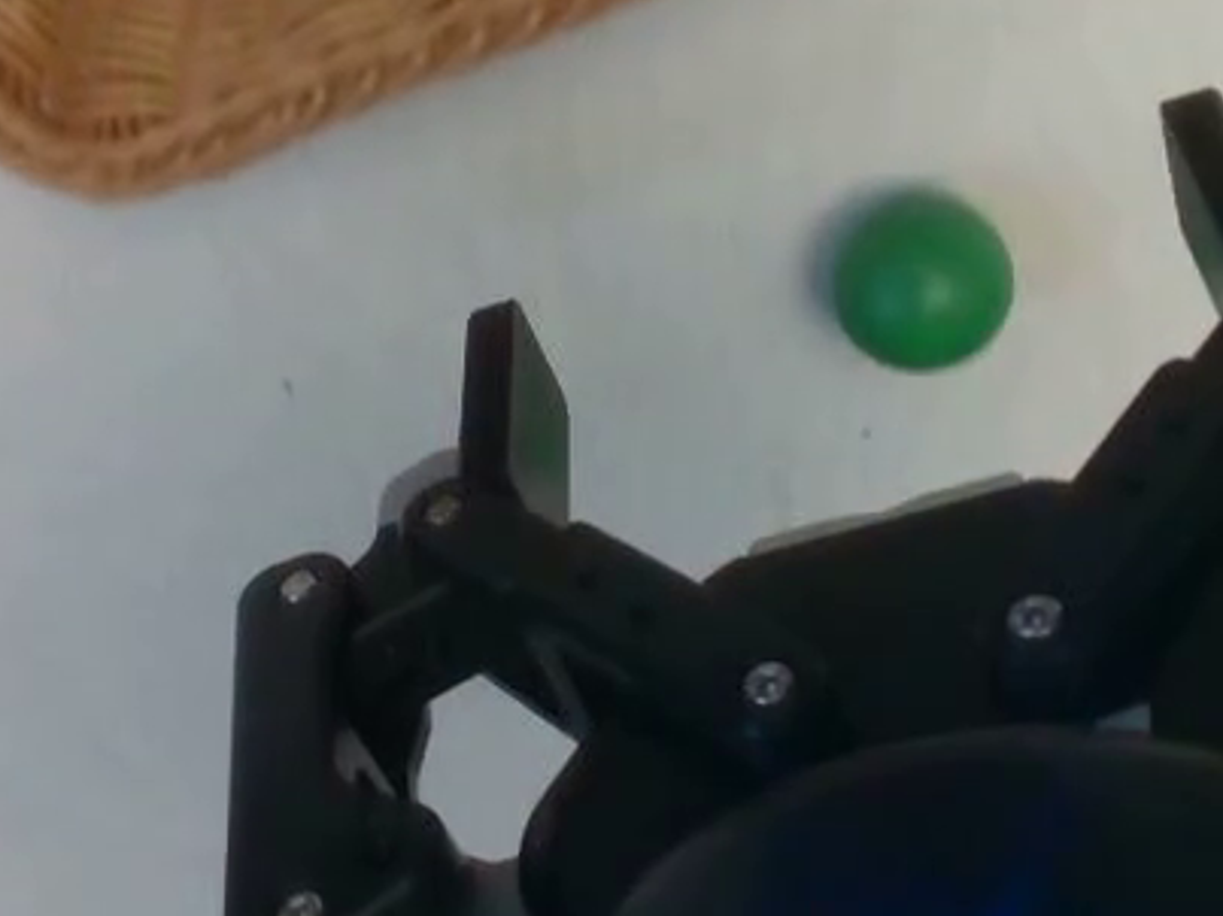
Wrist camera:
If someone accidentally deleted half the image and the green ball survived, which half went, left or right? left
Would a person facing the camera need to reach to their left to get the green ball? yes
